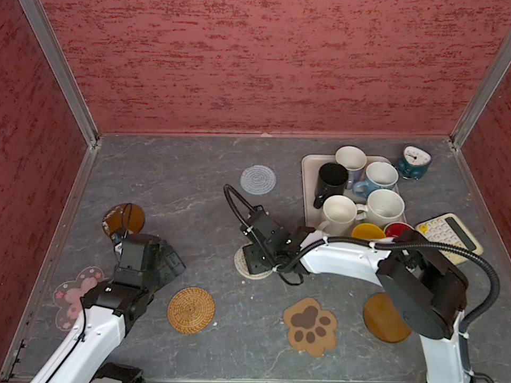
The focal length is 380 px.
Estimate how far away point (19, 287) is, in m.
0.919
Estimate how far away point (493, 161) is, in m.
1.100
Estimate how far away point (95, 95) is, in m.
1.160
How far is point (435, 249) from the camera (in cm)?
54.4
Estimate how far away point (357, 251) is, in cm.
58.5
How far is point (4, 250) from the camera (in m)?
0.862
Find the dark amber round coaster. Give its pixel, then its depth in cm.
(117, 217), 105.7 cm
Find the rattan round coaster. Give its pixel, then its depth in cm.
(190, 310), 88.6 cm
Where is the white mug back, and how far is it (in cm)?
(350, 156), 109.6 cm
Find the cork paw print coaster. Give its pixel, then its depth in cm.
(311, 327), 85.9 cm
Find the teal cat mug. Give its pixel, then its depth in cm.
(414, 161), 112.0 cm
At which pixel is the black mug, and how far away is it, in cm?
(334, 178), 105.0 cm
